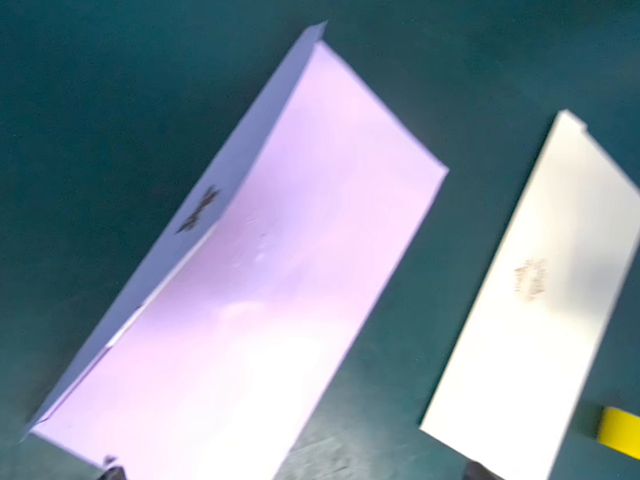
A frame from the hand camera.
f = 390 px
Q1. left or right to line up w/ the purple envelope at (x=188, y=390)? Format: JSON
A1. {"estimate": "left"}

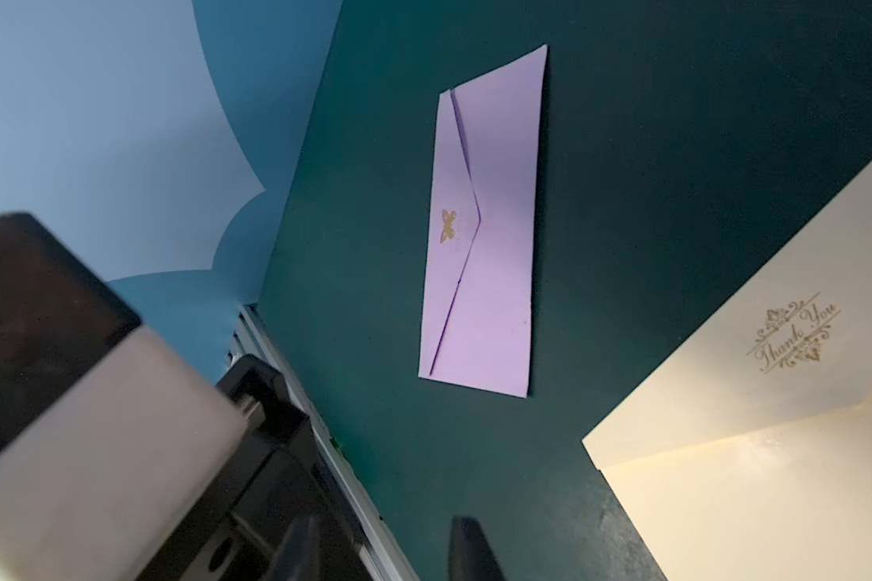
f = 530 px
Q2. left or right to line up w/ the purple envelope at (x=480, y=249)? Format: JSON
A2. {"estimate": "right"}

